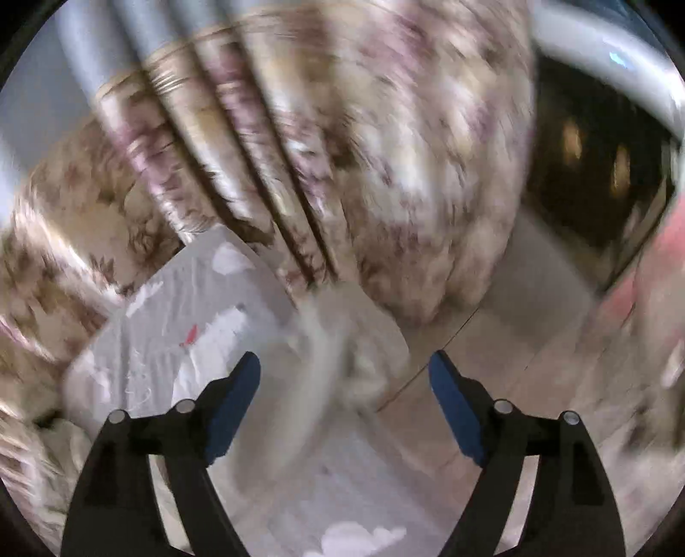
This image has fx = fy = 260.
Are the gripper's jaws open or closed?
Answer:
Open
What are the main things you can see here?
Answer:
Shiny floral fabric, grey patterned cloth, pale floor, gripper jaws
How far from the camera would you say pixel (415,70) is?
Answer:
27.0 cm.
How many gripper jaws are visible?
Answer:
There are two gripper jaws visible.
